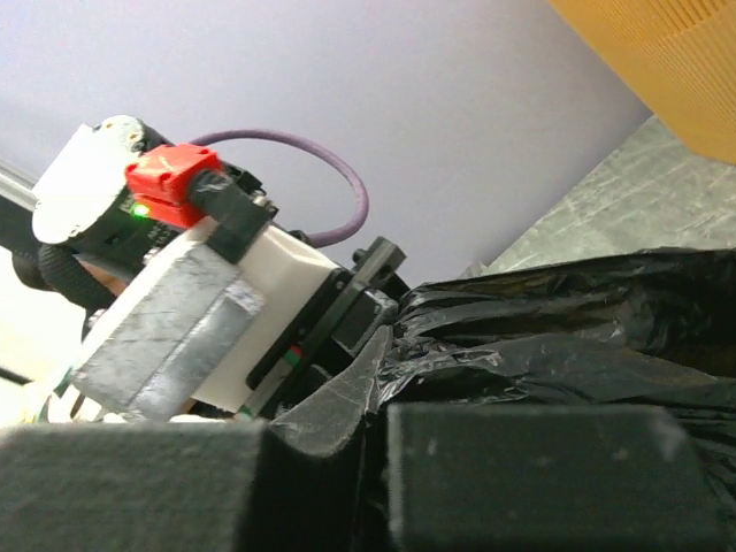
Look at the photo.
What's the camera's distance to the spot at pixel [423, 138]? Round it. 70 cm
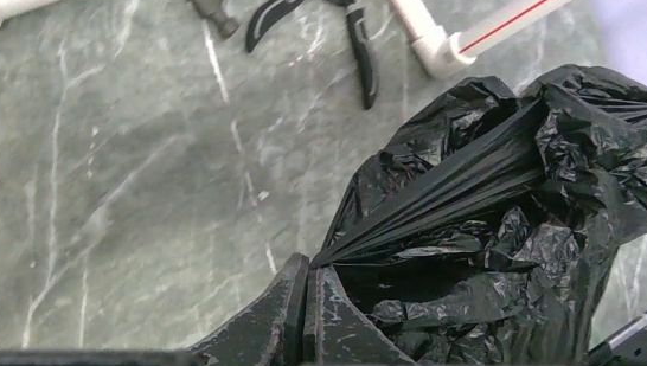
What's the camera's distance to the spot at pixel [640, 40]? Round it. 75 cm
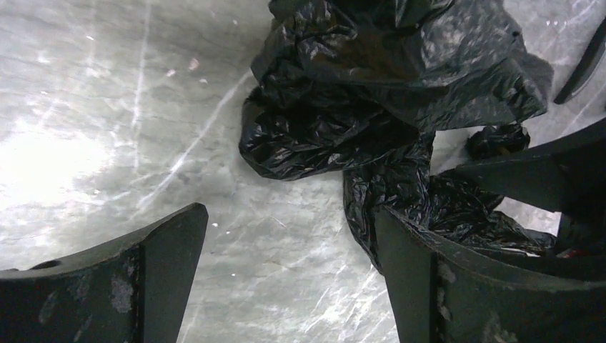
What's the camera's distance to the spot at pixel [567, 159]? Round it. 19 cm
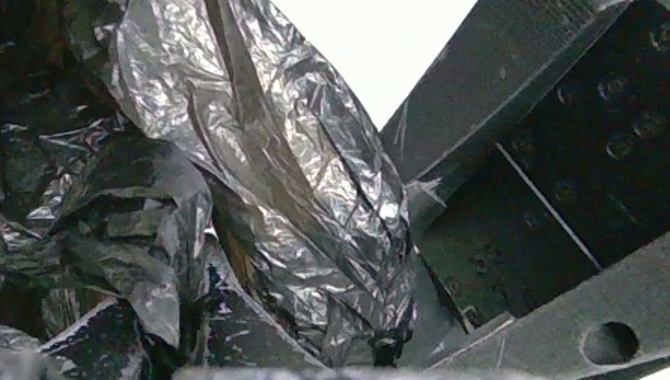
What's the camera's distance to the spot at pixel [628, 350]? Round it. 13 cm
